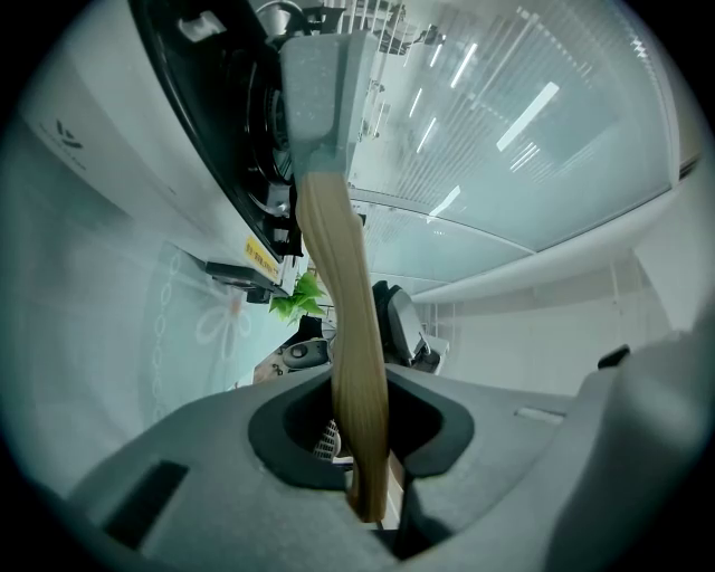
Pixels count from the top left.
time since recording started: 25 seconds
1. how far behind the surface at (x=370, y=438), depth-wise, is the surface at (x=486, y=304), in centimeters?
228.8
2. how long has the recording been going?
25 seconds
3. Along the viewing direction, how far away is the surface at (x=392, y=236), in centimeters?
99.8
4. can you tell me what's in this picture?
a fisheye view from a grey gripper holding a wavy wooden handle with a greyish head on its end, with a black stove-like surface, some green leaves and a glass panel around it.
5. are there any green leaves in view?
yes, there are some bright green leaves near the middle.
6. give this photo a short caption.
a gripper holding a tool by its wooden handle.
7. Report the depth value at the point @ (x=334, y=279). In centimeters, please.
8.1
8. Say how far the surface at (x=440, y=312) is from the point @ (x=334, y=279). In centimeters, please.
381.8
